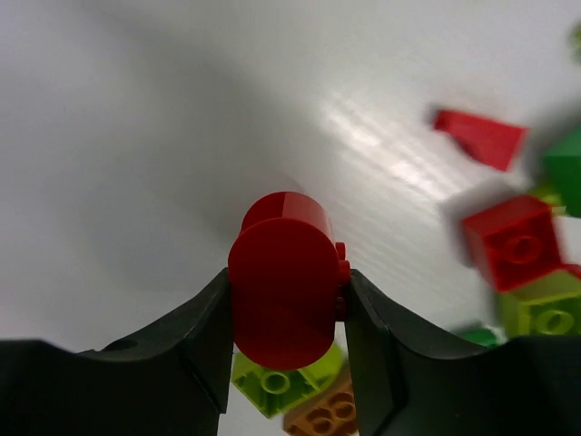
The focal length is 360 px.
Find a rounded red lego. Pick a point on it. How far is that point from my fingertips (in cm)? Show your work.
Where the fingertips would meet: at (290, 274), depth ≈ 14.9 cm
Rounded red lego: at (284, 288), depth ≈ 12.4 cm
Ahead = object depth - fingertip depth = 12.4 - 14.9 = -2.5 cm
Right of the fingertips ≈ -0.2 cm
Down from the fingertips ≈ 0.1 cm
Distance = √(ahead² + right² + down²) = √((-2.5)² + (-0.2)² + 0.1²) = 2.5 cm
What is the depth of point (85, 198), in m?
0.160
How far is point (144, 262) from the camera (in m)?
0.172
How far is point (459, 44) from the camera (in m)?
0.143
